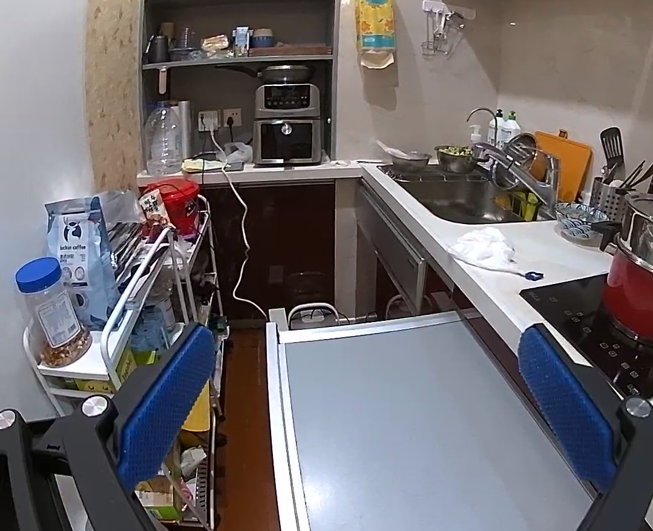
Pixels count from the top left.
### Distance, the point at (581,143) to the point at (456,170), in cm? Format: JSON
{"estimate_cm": 50.8}

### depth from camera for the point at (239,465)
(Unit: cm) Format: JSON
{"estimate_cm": 113.9}

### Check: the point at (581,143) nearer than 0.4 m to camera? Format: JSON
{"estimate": false}

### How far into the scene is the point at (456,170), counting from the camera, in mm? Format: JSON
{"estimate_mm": 1348}

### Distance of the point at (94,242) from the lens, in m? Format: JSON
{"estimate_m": 0.573}

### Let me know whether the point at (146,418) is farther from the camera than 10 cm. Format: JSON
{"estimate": false}

